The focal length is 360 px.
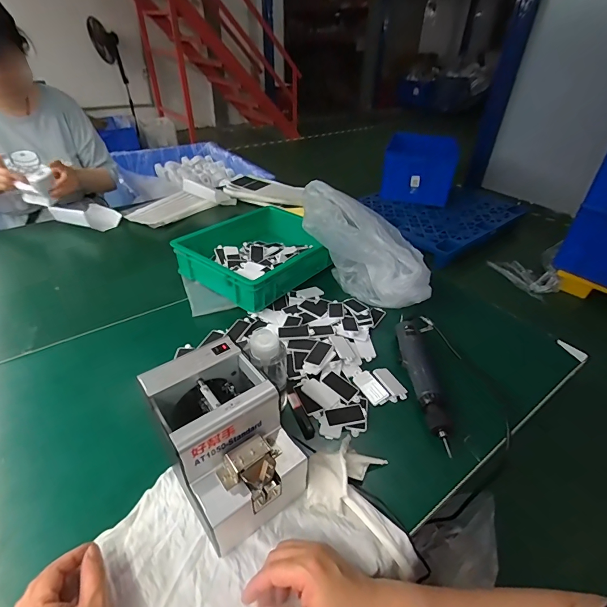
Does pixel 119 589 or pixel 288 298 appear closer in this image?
pixel 119 589

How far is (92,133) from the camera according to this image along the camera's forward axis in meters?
1.149

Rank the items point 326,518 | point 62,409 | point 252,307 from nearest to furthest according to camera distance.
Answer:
point 326,518 < point 62,409 < point 252,307

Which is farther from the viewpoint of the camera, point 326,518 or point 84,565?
point 326,518

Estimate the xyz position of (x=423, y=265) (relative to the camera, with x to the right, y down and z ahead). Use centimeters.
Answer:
(23.6, -7.5, 70.6)

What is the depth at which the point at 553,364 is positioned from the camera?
72.7 centimetres

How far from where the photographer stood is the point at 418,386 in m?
0.577

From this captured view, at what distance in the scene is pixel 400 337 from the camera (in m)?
0.658

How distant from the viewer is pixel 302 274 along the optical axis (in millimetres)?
828

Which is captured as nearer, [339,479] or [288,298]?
[339,479]

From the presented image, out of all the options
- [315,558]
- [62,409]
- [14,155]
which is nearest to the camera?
[315,558]

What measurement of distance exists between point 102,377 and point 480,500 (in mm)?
817

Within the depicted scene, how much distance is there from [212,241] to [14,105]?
2.368 ft

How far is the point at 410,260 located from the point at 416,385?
0.246 m

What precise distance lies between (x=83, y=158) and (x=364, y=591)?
4.406 feet

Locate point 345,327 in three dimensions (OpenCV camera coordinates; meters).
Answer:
(0.082, 0.047, 0.706)

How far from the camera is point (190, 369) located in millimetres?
433

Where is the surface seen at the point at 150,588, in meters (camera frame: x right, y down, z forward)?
(-0.163, 0.303, 0.380)

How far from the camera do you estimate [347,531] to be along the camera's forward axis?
1.391 ft

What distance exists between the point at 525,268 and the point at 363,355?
2.076 metres

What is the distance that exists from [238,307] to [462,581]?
789 mm

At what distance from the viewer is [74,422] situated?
0.557 m

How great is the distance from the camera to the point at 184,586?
38.2cm
